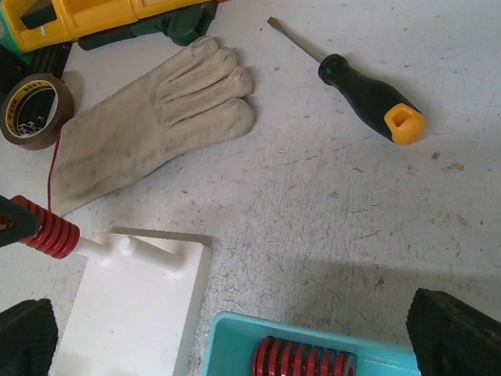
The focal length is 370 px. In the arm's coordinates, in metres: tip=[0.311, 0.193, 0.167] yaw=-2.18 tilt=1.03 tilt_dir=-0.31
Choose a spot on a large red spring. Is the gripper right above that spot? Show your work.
Large red spring: pixel (315, 375)
Where the gripper would land: (319, 344)
Offset right in the image ~ -0.012 m
Offset up in the image ~ -0.012 m
Image right, in the arm's axes = (cos(yaw), sin(yaw)) = (cos(-2.18), sin(-2.18)) = (-0.572, -0.820)
Image up, in the arm's axes = (-sin(yaw), cos(yaw)) = (0.820, -0.572)
Move = offset right * image right + offset up * image up = -0.012 * (-0.572, -0.820) + (-0.012) * (0.820, -0.572) = (-0.003, 0.017) m
Goal = tip + move = (0.311, 0.193) + (-0.003, 0.017) = (0.308, 0.210) m
Length of the move = sqrt((-0.003)**2 + 0.017**2) = 0.017 m
Lined up (within 0.02 m)? 0.017 < 0.02, so yes
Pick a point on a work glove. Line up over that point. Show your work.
Work glove: pixel (182, 108)
Where the gripper would land: (319, 344)
Offset right in the image ~ -0.112 m
Offset up in the image ~ 0.207 m
Image right, in the arm's axes = (cos(yaw), sin(yaw)) = (cos(-2.18), sin(-2.18)) = (-0.572, -0.820)
Image up, in the arm's axes = (-sin(yaw), cos(yaw)) = (0.820, -0.572)
Move = offset right * image right + offset up * image up = -0.112 * (-0.572, -0.820) + 0.207 * (0.820, -0.572) = (0.234, -0.027) m
Goal = tip + move = (0.311, 0.193) + (0.234, -0.027) = (0.545, 0.166) m
Length of the move = sqrt(0.234**2 + (-0.027)**2) = 0.236 m
Lined up before moving (within 0.02 m)? 0.236 >= 0.02, so no
